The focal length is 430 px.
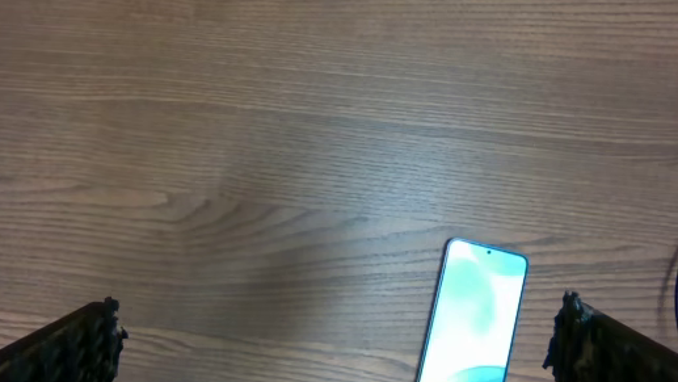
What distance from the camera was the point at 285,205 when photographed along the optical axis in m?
0.397

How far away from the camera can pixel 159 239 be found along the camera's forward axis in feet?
1.273

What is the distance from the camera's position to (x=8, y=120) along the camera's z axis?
15.32 inches

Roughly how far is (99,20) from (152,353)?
1.055 feet

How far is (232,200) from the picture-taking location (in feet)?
1.294

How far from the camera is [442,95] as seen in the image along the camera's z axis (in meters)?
0.413

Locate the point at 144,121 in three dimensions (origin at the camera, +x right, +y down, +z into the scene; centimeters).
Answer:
(-18.5, -6.6, 39.6)

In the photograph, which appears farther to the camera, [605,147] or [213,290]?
[605,147]

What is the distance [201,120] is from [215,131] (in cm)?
1.8

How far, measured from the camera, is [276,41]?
16.08 inches

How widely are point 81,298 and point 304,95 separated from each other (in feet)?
0.912

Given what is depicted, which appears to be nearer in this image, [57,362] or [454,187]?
[57,362]

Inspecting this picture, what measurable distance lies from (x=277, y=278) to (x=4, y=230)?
0.844 ft

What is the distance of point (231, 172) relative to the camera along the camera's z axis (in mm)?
396

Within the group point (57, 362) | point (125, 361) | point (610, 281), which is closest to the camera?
point (57, 362)

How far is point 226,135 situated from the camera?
0.399 meters

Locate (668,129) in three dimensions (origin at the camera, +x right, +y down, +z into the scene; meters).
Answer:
(0.320, -0.060, 0.422)

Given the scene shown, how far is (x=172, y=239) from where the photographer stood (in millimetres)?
389

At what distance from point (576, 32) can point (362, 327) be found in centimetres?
35.6

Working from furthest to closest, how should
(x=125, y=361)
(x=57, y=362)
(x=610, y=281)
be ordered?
(x=610, y=281) → (x=125, y=361) → (x=57, y=362)

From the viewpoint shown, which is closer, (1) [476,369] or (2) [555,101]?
(1) [476,369]

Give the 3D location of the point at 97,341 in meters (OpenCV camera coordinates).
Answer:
(-0.048, 0.030, 0.084)

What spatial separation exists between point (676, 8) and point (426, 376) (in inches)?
17.20
